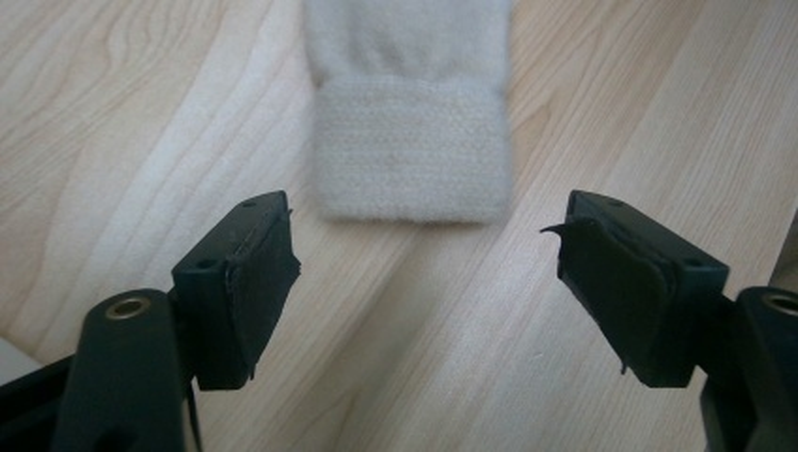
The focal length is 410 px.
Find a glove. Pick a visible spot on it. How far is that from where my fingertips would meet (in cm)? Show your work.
Where the fingertips would meet: pixel (417, 208), depth ≈ 10.8 cm
Glove: pixel (411, 142), depth ≈ 15.0 cm
Forward = object depth - fingertip depth = 15.0 - 10.8 = 4.2 cm
Right of the fingertips ≈ 0.0 cm
Down from the fingertips ≈ -2.6 cm
Total distance = sqrt(forward^2 + right^2 + down^2) = sqrt(4.2^2 + 0.0^2 + (-2.6)^2) = 4.9 cm
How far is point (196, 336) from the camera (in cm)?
7.3
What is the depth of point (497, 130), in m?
0.160
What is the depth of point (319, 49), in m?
0.161
